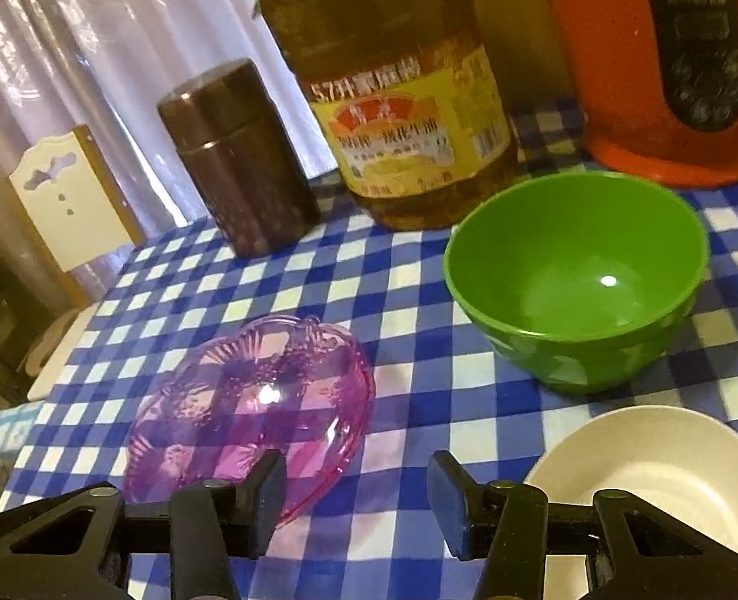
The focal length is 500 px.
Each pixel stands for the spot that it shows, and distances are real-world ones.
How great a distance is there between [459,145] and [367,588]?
33.2 cm

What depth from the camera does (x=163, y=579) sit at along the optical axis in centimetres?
26.6

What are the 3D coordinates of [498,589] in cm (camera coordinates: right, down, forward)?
(1.8, 3.9, 5.9)

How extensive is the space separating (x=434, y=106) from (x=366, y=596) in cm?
34.3

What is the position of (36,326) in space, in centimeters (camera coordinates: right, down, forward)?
(-154.0, 9.4, 198.8)

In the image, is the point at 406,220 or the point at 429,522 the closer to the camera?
the point at 429,522

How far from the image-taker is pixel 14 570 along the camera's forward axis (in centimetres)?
5.1

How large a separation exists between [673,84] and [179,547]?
0.410 metres

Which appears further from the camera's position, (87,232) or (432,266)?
(87,232)

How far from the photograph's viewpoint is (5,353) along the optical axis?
1.803 m

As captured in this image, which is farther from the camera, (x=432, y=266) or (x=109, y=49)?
(x=109, y=49)

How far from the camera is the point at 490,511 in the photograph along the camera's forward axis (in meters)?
0.091

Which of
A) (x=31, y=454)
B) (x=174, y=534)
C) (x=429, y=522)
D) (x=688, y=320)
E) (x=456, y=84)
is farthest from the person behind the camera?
(x=31, y=454)

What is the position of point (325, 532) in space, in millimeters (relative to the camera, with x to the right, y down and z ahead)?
(-25, 132, 266)

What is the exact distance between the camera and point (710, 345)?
26.1cm

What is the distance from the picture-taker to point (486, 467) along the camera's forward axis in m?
0.263

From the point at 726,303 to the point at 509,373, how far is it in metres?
0.160

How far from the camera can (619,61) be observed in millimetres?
334

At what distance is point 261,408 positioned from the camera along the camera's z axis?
36.2cm

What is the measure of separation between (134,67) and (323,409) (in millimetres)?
1445

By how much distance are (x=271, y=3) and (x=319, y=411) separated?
323mm

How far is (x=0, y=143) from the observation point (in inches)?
56.45

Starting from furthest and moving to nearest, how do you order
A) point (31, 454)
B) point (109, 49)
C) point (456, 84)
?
1. point (109, 49)
2. point (31, 454)
3. point (456, 84)
